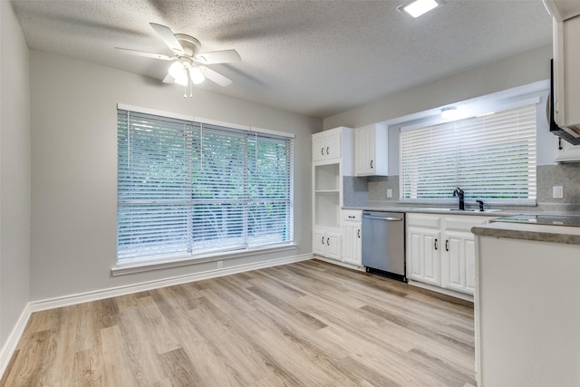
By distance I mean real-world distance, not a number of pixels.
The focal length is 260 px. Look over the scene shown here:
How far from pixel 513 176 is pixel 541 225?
2.04 m

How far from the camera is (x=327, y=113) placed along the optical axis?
468 cm

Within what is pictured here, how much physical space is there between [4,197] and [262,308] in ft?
7.28

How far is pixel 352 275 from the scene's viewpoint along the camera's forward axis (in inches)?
145

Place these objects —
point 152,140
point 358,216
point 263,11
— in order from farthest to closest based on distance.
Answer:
point 358,216, point 152,140, point 263,11

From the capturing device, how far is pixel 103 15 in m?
2.11

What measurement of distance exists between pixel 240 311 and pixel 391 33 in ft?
9.76

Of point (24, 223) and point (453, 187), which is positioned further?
point (453, 187)

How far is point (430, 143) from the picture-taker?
12.2 ft

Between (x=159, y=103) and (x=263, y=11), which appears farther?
(x=159, y=103)

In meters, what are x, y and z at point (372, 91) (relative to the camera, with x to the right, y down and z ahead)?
(1.18, -1.45, 3.66)

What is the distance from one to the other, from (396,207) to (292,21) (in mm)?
3035

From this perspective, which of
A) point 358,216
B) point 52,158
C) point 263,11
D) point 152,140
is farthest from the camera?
point 358,216

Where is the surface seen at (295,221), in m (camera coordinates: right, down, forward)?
(0.10, 0.50, 4.54)

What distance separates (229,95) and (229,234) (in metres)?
2.06

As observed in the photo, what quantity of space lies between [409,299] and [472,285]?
0.65 meters

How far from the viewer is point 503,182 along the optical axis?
302 centimetres

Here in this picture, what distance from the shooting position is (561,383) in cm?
107

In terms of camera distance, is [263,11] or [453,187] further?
[453,187]

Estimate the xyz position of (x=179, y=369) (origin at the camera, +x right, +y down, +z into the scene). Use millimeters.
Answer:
(-728, 1162, 1699)

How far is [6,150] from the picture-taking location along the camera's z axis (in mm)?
1862

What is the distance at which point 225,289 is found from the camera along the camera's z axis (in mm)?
3137

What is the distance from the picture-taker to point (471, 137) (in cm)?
330
